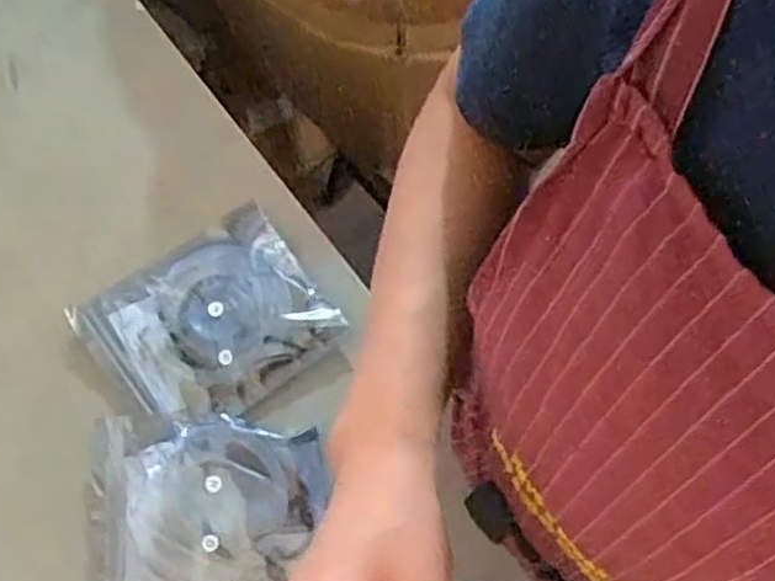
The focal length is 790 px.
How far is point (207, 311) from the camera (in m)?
0.524
